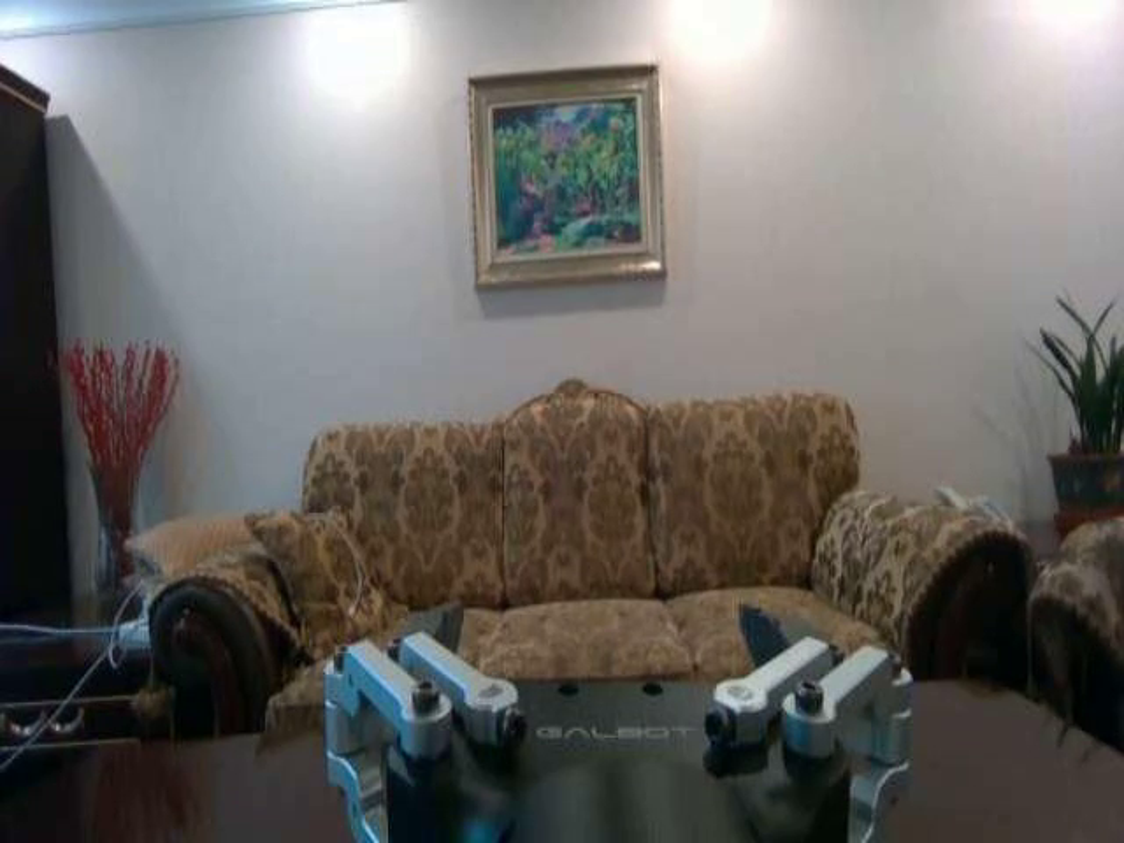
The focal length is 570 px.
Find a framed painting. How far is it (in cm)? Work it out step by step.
Pixel: (568, 183)
Opposite edges: (473, 180), (659, 172)
Size in the image = sqrt((659 - 473)**2 + (180 - 172)**2) = 186 px
Real size ~ 76.7 cm
Distance from the camera = focal length * real size / size in the image = 570 * 76.7 / 186 = 235.0 cm
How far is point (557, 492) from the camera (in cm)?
205.3
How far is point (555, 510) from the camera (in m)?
2.04
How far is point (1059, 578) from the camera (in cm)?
124.5
